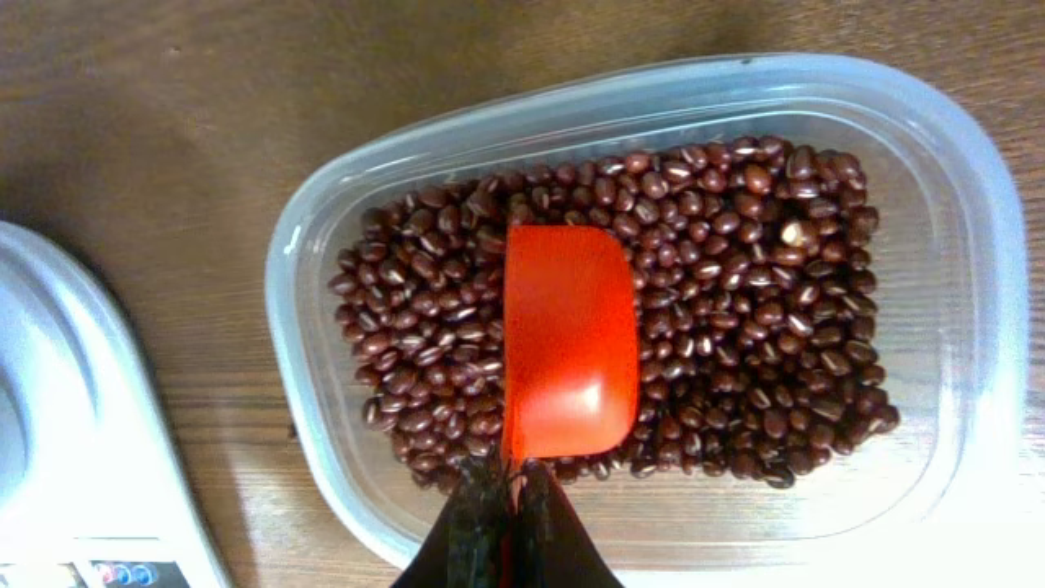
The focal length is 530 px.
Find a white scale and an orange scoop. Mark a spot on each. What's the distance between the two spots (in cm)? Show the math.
White scale: at (103, 528), depth ≈ 25.9 cm
Orange scoop: at (572, 337), depth ≈ 10.4 cm
Difference in the image plane ≈ 24.1 cm
Depth difference = 25.9 − 10.4 = 15.5 cm
Distance = √(difference in the image plane² + depth difference²) = √(24.1² + 15.5²) = 28.7 cm
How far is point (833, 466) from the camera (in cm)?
18.1
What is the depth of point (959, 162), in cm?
9.2
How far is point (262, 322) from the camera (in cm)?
23.2
